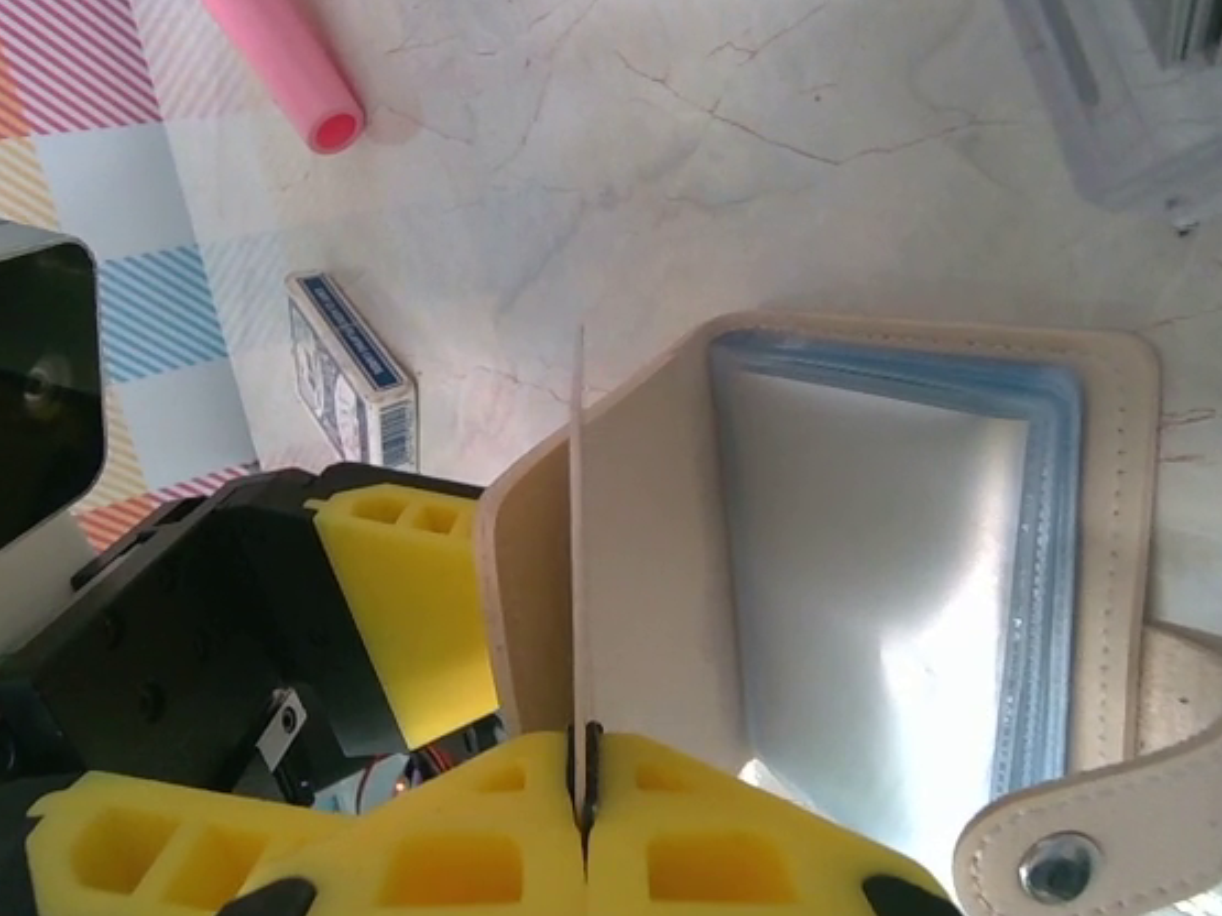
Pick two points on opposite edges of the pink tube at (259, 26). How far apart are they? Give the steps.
True size ≈ 2.5 cm
Edge pixels: (235, 45), (295, 0)
Apparent size = √((295 - 235)² + (45 - 0)²) = 75 px
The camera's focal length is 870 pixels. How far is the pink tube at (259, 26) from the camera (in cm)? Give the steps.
Depth = focal length × true size / apparent size = 870 × 2.5 / 75 = 29.0 cm
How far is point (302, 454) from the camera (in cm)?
52.2
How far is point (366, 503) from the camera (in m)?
0.171
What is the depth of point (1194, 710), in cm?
11.6
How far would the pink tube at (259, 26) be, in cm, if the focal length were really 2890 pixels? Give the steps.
Depth = focal length × true size / apparent size = 2890 × 2.5 / 75 = 96.3 cm
